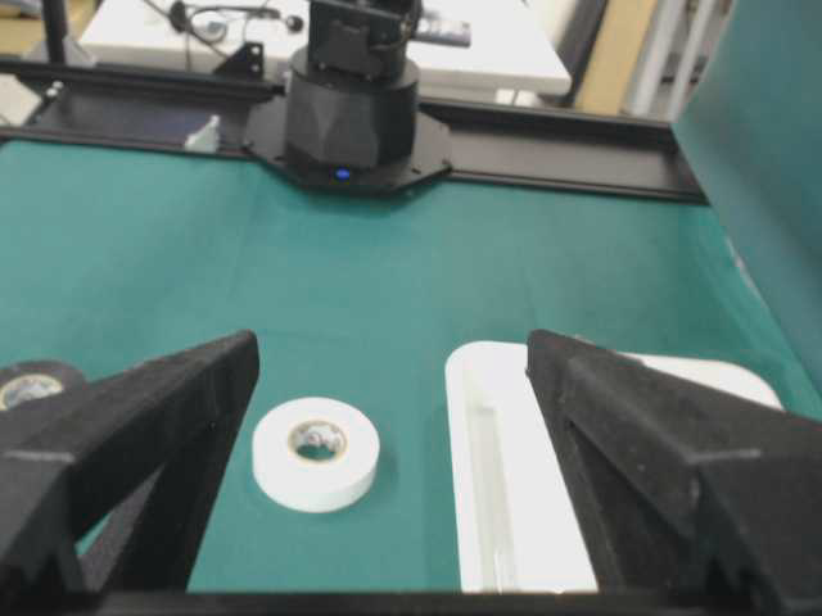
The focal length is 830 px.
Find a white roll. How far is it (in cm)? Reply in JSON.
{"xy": [316, 481], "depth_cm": 46.7}
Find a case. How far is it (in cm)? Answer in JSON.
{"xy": [500, 513], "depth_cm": 48.4}
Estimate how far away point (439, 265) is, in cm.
68.4
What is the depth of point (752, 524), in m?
0.08
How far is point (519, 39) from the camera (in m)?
1.25
